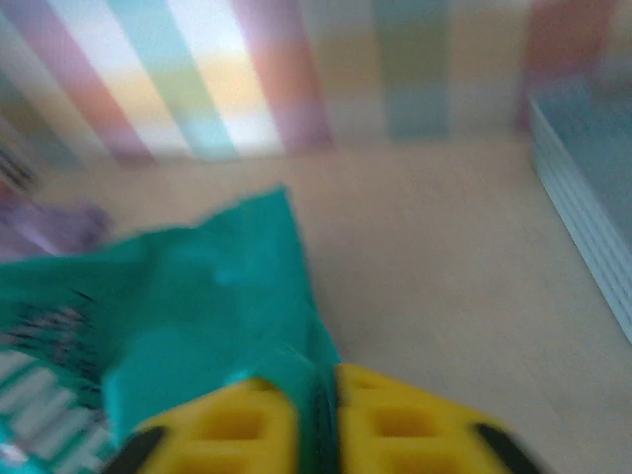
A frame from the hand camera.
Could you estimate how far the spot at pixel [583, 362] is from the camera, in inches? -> Approximately 12.9 in.
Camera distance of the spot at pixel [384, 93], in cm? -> Approximately 54.8 cm.
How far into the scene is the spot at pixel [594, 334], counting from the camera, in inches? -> Approximately 13.4 in.
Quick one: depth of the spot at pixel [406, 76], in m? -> Approximately 0.523 m.
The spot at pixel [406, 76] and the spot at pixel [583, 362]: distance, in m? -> Approximately 0.394 m.
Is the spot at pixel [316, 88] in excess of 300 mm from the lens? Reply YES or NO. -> YES.
